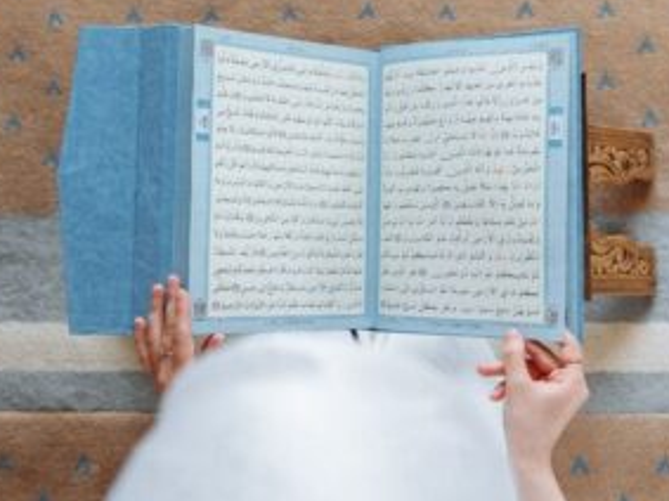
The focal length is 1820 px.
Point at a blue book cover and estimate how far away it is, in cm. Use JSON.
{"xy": [325, 180], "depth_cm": 148.5}
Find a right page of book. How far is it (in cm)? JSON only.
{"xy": [473, 185], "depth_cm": 145.6}
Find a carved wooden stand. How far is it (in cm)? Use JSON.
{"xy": [618, 194], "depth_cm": 165.3}
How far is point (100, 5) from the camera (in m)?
1.684
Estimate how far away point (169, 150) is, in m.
1.441
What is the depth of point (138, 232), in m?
1.451
